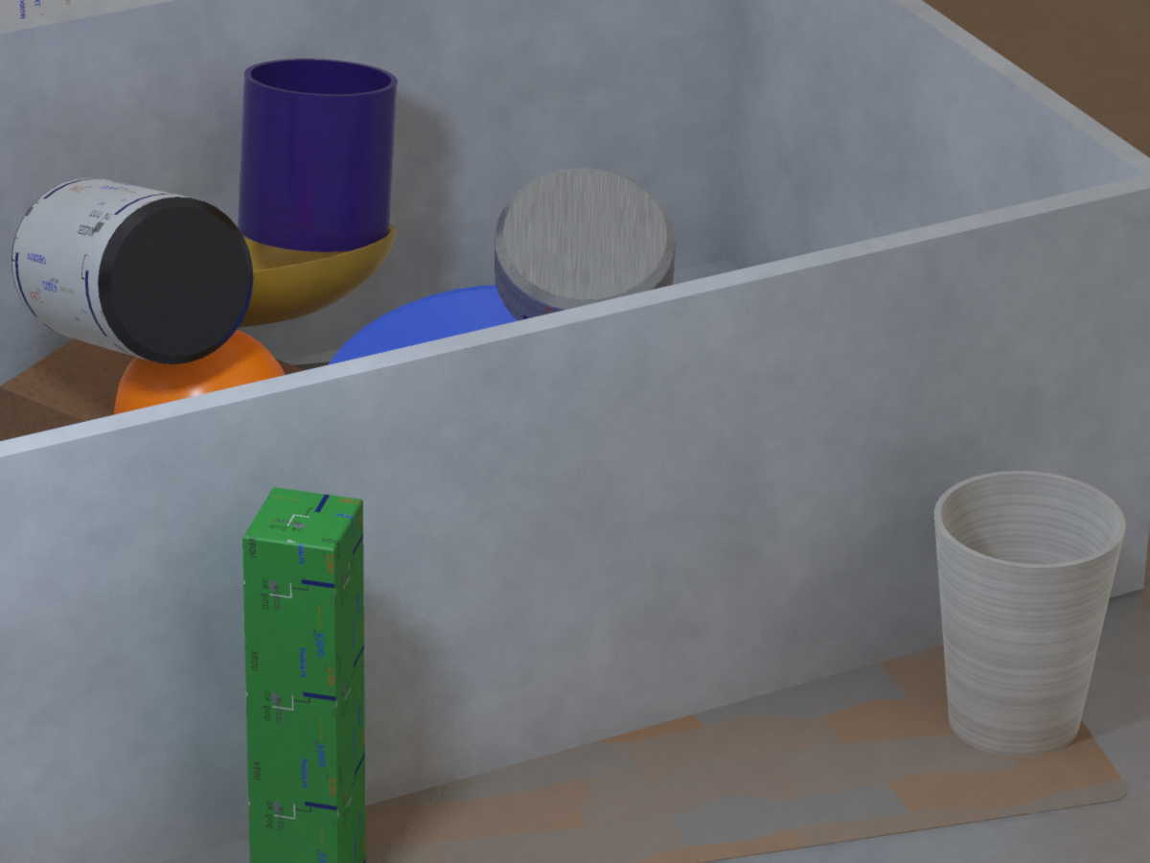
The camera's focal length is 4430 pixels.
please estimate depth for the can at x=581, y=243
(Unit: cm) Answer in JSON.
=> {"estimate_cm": 208}
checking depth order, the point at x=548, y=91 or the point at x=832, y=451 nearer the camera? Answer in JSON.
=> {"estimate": "point at x=832, y=451"}
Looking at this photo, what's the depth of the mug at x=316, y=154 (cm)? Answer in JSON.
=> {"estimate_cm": 213}
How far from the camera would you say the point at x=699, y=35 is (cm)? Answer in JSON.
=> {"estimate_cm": 236}
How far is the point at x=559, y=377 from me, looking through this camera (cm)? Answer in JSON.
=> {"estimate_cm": 192}
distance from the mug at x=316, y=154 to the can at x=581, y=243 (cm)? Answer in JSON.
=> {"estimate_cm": 15}
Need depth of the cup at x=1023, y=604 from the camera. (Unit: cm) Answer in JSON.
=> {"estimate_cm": 197}
